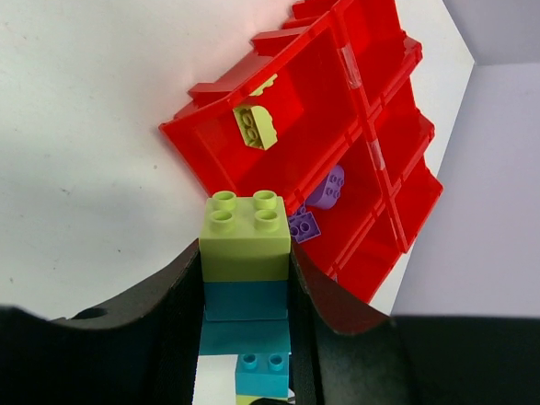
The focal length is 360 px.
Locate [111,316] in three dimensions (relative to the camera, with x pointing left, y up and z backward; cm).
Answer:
(3.2, -2.3, -7.2)

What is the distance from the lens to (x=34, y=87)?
0.248m

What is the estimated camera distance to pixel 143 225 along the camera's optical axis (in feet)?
1.079

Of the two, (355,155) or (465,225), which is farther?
(465,225)

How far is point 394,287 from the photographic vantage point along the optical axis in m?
0.742

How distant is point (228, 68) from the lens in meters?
0.352

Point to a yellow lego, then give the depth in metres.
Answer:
(256, 126), 0.358 metres

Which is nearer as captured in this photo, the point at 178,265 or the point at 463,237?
the point at 178,265

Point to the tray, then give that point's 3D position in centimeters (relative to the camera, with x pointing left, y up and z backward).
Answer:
(318, 89), at (-5.3, 12.2, -39.2)

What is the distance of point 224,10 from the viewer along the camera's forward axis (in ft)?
1.098

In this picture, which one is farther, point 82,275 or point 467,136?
point 467,136

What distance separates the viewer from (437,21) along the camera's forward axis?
23.76 inches

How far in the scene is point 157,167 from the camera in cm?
32.5

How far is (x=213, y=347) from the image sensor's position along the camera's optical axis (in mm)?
146

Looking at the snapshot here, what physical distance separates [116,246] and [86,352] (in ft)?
0.960

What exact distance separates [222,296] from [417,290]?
0.714 meters

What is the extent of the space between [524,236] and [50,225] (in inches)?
29.05

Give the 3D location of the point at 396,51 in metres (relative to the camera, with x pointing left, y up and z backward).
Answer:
(-0.155, 0.187, -0.444)

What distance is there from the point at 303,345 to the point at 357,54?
0.459 m
